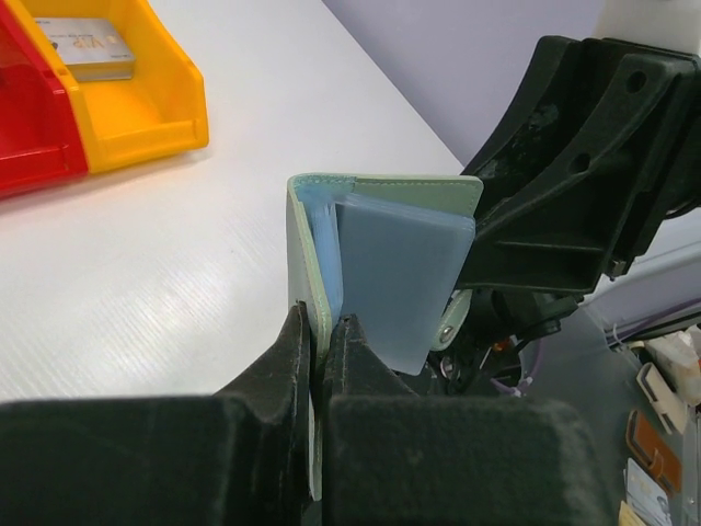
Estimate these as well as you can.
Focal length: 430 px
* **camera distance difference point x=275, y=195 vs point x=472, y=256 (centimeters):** 29.9
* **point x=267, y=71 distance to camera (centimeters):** 57.8
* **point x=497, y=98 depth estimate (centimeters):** 69.5
